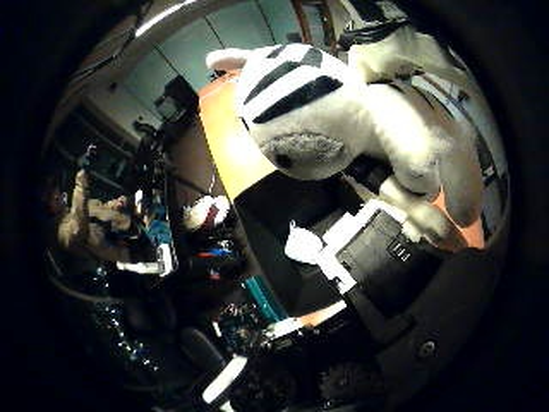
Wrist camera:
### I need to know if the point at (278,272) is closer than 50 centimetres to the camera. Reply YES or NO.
YES.

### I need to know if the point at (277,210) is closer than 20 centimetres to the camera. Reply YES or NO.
NO.

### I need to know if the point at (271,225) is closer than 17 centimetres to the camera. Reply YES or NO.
NO.

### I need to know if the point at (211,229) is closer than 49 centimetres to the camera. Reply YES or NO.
NO.

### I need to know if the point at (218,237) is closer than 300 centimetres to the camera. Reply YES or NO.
YES.

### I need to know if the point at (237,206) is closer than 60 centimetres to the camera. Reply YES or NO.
YES.

